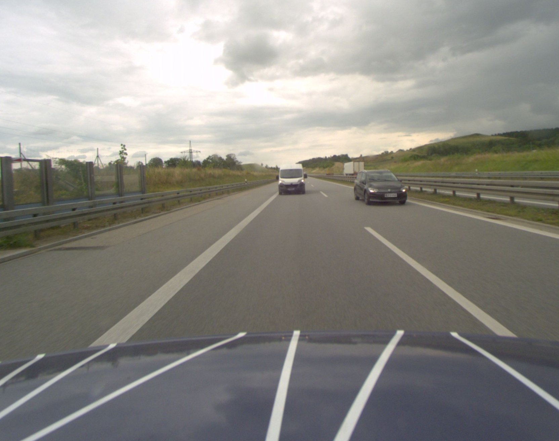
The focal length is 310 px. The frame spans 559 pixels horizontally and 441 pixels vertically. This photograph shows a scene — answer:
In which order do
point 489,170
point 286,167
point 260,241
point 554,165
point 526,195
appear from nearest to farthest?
point 260,241, point 526,195, point 286,167, point 554,165, point 489,170

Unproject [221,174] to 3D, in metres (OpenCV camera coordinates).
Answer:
(-7.05, -5.68, 37.64)

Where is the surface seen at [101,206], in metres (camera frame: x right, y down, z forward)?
(-5.92, -0.51, 10.67)

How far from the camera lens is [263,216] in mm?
12597

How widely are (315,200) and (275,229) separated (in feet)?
33.5

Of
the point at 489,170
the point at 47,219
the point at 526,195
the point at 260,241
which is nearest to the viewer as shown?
the point at 260,241

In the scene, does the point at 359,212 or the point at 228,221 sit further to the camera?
the point at 359,212

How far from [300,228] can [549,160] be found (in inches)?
1293

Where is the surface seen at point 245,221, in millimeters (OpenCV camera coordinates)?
(-1189, -1, 11242)

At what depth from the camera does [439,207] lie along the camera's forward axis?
13.3 m

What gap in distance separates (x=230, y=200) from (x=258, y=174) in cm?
5070

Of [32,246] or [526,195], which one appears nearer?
[32,246]

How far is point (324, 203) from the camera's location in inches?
668

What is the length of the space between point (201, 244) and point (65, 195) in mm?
8847

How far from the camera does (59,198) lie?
42.6 feet

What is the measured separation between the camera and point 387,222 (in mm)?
9869

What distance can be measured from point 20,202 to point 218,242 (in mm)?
8850

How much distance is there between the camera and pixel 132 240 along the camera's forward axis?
8.84 m

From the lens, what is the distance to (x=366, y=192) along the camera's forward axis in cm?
1690

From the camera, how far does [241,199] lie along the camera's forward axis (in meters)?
21.3

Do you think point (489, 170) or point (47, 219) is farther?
point (489, 170)

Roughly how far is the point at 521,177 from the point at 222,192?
28.2 meters

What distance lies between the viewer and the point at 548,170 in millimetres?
27198
